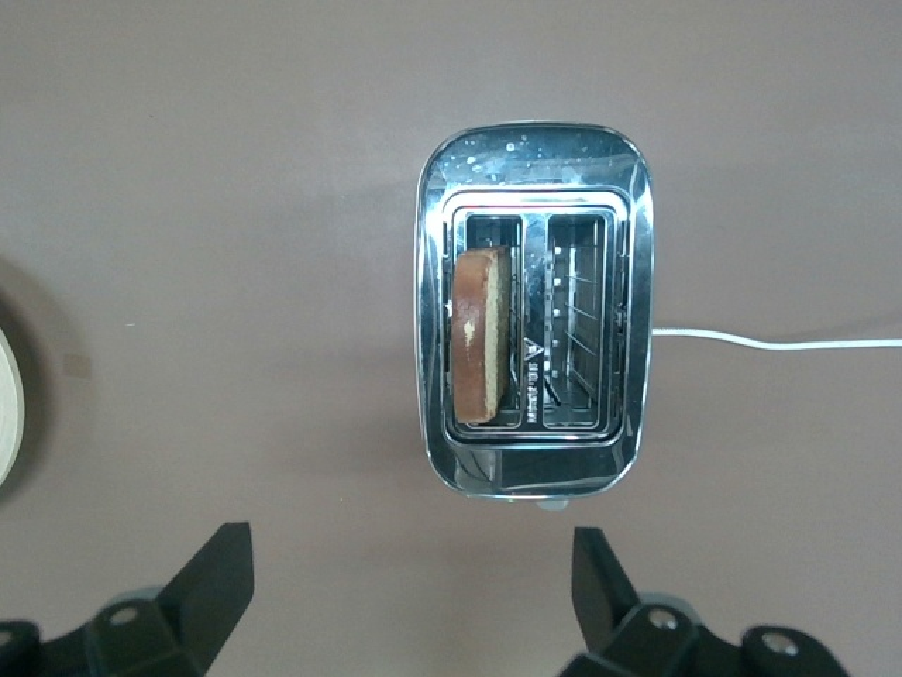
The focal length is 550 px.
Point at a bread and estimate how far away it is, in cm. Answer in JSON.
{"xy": [478, 336], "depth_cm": 30.5}
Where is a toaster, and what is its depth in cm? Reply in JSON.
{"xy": [533, 157], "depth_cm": 33.6}
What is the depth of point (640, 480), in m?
0.559
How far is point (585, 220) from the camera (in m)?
0.351
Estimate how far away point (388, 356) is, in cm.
54.5
